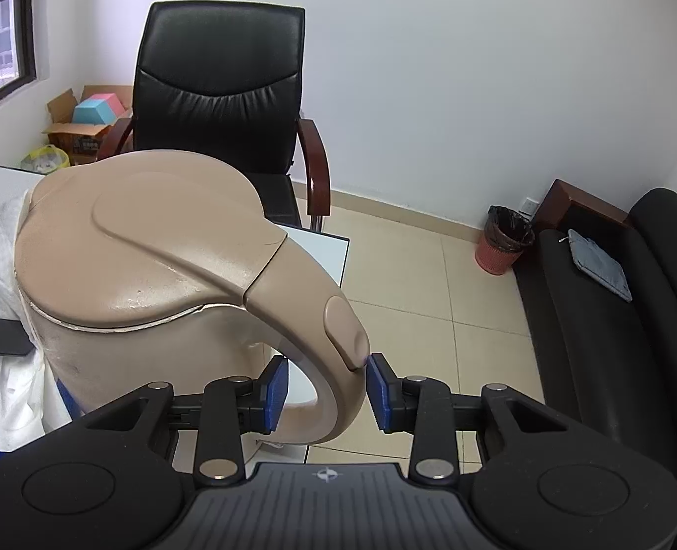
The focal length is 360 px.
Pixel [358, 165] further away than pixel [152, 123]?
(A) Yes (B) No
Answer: (A)
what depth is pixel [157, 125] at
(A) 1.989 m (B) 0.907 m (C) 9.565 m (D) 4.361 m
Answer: (B)
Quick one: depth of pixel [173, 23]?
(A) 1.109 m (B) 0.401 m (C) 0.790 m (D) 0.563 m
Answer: (C)
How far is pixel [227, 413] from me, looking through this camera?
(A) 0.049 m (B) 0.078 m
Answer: (B)
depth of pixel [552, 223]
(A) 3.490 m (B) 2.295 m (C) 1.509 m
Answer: (C)
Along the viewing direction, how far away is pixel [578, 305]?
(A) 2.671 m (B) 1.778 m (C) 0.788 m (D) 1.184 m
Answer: (D)
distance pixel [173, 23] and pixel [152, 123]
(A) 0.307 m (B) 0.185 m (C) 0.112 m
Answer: (A)
